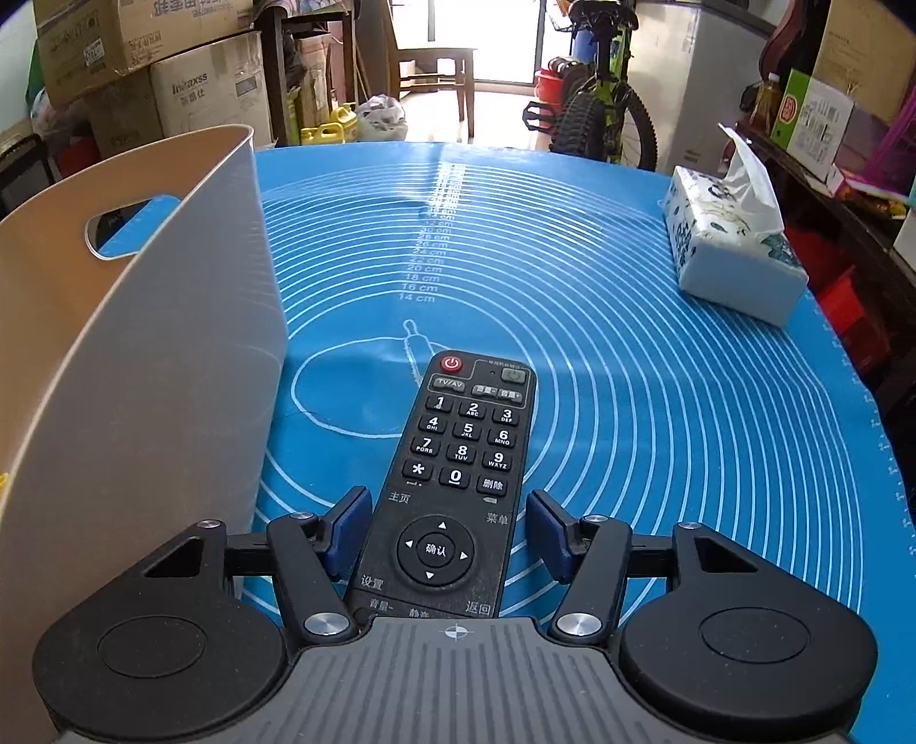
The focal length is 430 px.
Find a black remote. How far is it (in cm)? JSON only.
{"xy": [434, 556], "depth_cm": 11.6}
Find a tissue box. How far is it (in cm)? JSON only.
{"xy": [720, 262], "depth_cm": 22.7}
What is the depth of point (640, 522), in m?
0.16
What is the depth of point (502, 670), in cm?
4.9
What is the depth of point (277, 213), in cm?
31.2
